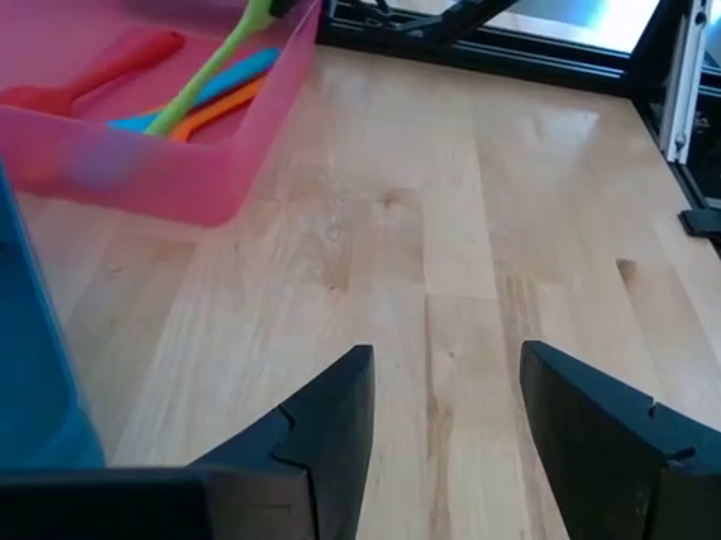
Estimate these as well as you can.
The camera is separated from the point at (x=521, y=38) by 51.0 cm.
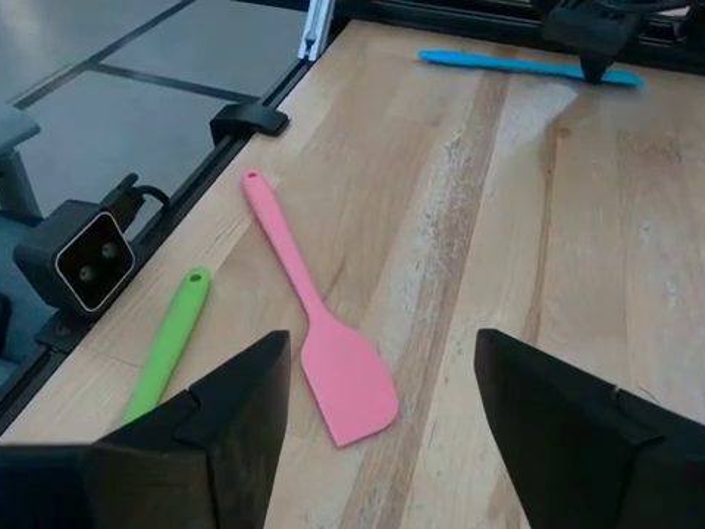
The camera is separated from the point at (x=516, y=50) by 49.2 cm.
